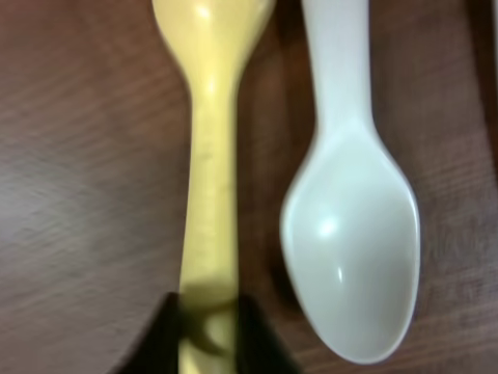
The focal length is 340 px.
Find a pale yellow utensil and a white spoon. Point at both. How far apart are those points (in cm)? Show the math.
Pale yellow utensil: at (211, 29), depth: about 7.5 cm
White spoon: at (350, 213), depth: about 8.5 cm
Difference across the image: about 5.5 cm
Depth difference = 8.5 - 7.5 = 1.0 cm
Distance = sqrt(difference across the image^2 + depth difference^2) = sqrt(5.5^2 + 1.0^2) = 5.6 cm
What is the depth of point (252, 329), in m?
0.070
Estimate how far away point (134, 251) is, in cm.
10.4
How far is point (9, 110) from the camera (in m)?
0.105
